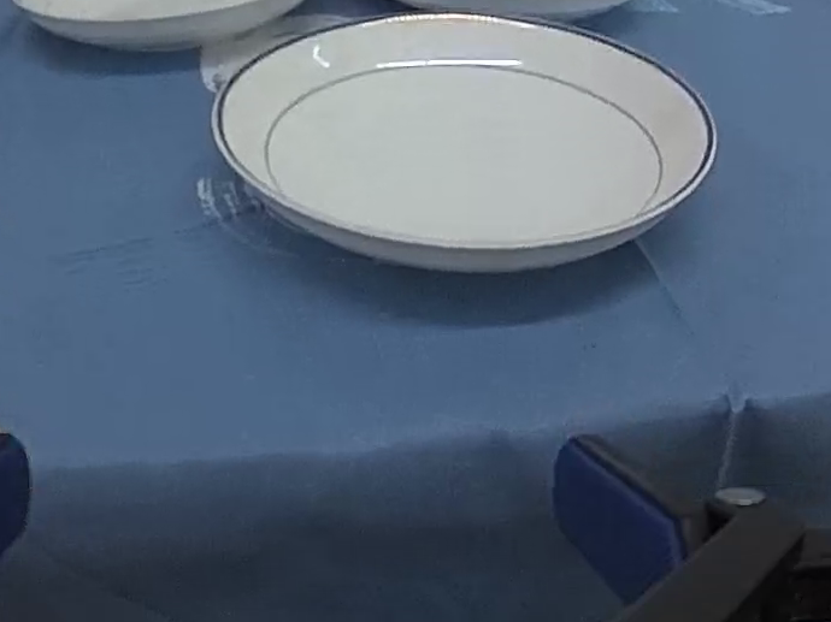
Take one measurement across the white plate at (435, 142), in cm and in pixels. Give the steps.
True size ≈ 17.1 cm
Edge pixels: (214, 133), (713, 152)
Size in the image = √((713 - 214)² + (152 - 133)²) = 499 px
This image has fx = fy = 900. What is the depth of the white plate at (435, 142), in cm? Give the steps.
Distance from the camera = focal length · true size / size in the image = 900 · 17.1 / 499 = 30.8 cm
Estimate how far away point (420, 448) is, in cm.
22.1
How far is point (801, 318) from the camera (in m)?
0.250
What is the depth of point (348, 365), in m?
0.246
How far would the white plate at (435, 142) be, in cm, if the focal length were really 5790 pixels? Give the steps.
Distance from the camera = focal length · true size / size in the image = 5790 · 17.1 / 499 = 198.4 cm
